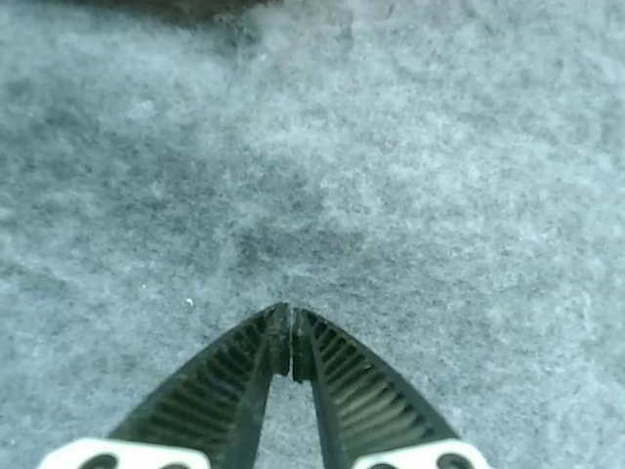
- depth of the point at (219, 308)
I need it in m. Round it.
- 0.12 meters
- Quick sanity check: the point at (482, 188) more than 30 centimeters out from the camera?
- No
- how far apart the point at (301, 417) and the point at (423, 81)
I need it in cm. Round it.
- 11 centimeters
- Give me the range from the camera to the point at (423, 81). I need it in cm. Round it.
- 14 centimeters
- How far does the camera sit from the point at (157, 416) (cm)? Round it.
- 9 centimeters
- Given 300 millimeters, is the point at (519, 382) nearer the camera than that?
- Yes
